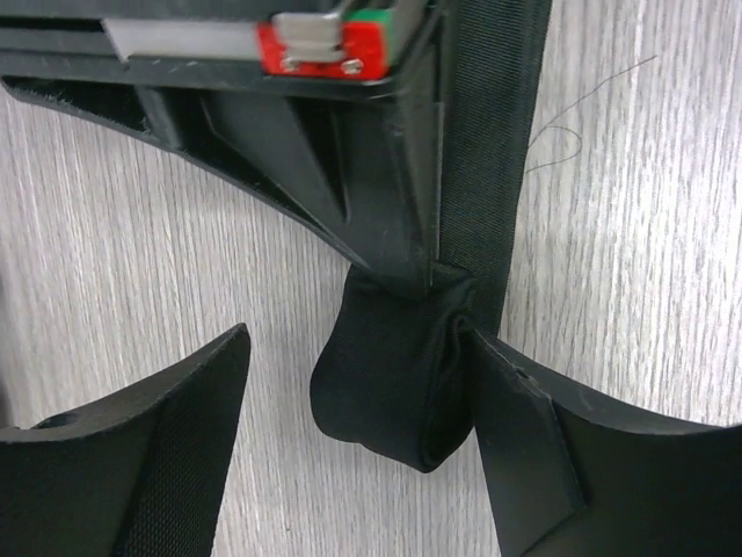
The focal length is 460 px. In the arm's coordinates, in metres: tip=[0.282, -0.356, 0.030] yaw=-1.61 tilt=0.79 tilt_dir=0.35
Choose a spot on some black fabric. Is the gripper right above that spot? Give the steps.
Black fabric: pixel (387, 380)
Going straight down, the gripper lands at: (361, 336)
Offset right in the image ≈ 0.013 m
Offset up in the image ≈ -0.008 m
Image right, in the arm's axes = (cos(yaw), sin(yaw)) = (cos(-1.61), sin(-1.61)) = (-0.039, -0.999)
Image up, in the arm's axes = (-sin(yaw), cos(yaw)) = (0.999, -0.039)
Move = offset right × image right + offset up × image up = 0.013 × (-0.039, -0.999) + (-0.008) × (0.999, -0.039) = (-0.008, -0.013) m
Target = tip + move = (0.282, -0.356) + (-0.008, -0.013) = (0.274, -0.369) m
Length of the move = √((-0.008)² + (-0.013)²) = 0.015 m
Lined up (within 0.02 m)? 0.015 < 0.02, so yes
